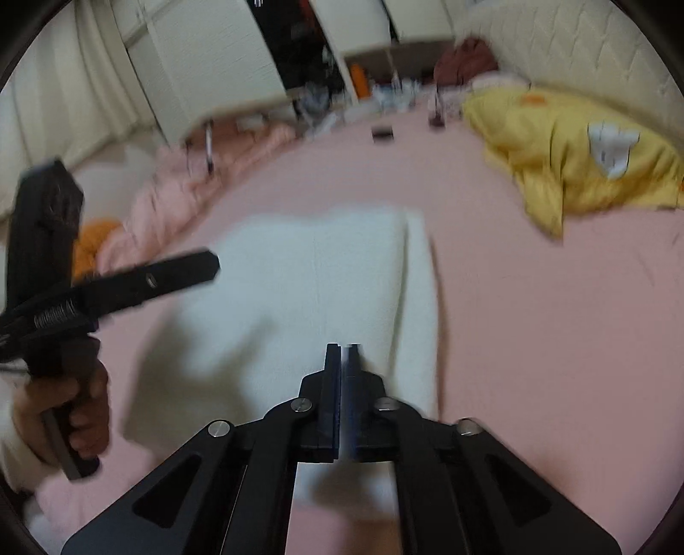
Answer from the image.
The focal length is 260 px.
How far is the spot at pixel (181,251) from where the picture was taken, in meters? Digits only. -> 0.548
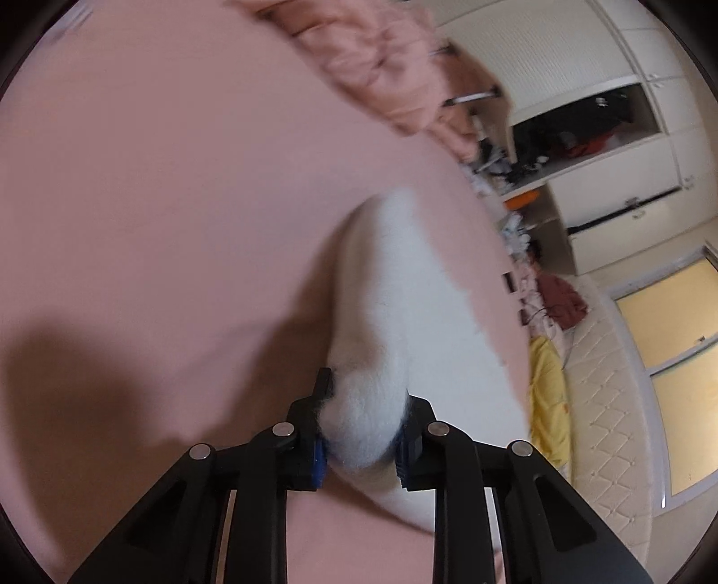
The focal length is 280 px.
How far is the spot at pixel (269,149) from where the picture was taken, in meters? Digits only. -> 0.172
